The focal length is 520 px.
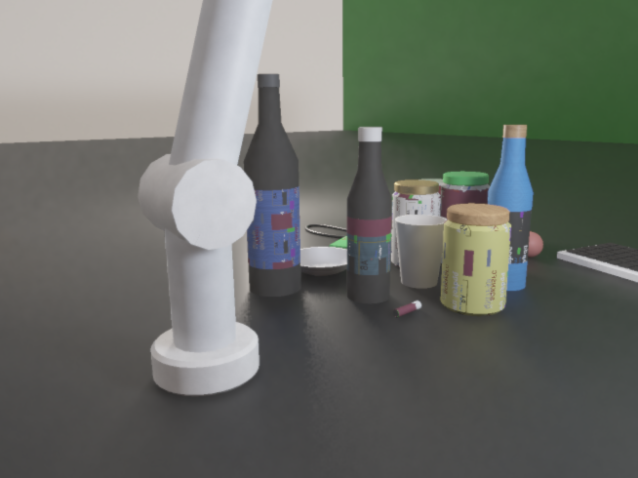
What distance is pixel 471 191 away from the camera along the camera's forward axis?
807 millimetres

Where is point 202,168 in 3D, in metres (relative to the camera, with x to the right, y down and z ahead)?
(-0.098, -0.059, 0.441)

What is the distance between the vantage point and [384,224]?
0.69 m

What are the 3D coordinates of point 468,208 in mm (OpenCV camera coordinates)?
(190, -39, 664)

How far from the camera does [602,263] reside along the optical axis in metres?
0.82

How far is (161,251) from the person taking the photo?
98.1cm

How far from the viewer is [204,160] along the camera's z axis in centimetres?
44.2

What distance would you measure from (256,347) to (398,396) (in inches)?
5.66

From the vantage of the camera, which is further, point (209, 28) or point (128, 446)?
point (209, 28)

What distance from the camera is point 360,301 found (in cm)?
70.8

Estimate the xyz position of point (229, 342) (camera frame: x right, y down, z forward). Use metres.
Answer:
(-0.086, 0.100, 0.509)

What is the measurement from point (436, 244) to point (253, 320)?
0.28 m

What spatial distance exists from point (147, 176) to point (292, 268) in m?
0.30

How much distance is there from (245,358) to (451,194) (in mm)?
464

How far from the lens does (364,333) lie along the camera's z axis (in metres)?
0.61

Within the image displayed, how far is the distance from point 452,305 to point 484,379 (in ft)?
0.55

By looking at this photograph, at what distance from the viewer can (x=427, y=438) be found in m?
0.42

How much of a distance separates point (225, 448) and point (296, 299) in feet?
1.07

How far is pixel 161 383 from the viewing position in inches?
19.33
